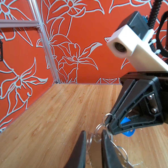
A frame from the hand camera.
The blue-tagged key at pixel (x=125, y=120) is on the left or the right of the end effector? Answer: Relative to the end effector, the blue-tagged key at pixel (x=125, y=120) falls on the right.
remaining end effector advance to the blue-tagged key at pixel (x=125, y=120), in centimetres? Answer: The approach depth from the fingertips to the blue-tagged key at pixel (x=125, y=120) is about 3.6 centimetres.
